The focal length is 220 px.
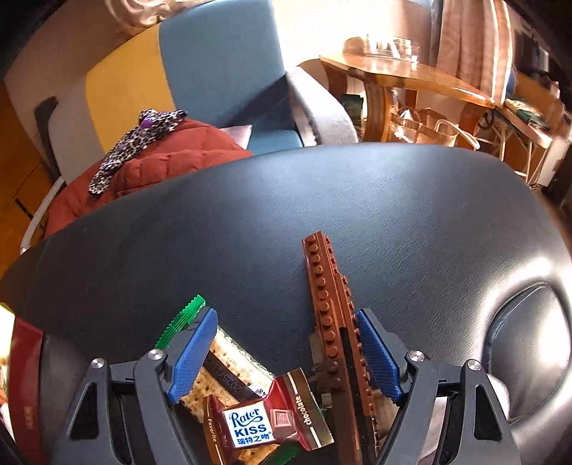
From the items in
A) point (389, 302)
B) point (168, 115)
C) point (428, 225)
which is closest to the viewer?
point (389, 302)

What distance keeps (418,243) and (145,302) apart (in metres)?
0.22

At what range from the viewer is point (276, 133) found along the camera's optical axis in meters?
0.65

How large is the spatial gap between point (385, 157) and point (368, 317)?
18.4 cm

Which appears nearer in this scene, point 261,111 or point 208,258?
point 208,258

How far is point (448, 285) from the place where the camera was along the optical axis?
0.407ft

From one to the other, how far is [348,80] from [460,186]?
2.893 feet

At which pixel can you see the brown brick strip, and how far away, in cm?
(329, 304), 11.1 cm

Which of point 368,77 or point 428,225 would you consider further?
point 368,77

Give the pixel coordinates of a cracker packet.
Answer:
[229, 361]

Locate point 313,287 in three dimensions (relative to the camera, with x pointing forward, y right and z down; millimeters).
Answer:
(125, 16, 21)

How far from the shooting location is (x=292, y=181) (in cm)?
20.0

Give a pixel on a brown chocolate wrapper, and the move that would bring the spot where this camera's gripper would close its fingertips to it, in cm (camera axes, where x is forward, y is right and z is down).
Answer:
(265, 419), offset (-5.7, -1.0, 3.4)

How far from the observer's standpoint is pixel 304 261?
15.2 cm

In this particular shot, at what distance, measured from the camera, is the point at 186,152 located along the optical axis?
0.34 metres

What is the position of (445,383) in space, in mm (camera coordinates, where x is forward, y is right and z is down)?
(55, 61, 50)

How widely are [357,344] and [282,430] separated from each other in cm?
5.4

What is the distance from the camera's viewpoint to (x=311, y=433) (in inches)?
2.62

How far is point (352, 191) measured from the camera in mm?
183

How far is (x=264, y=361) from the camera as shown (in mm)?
119
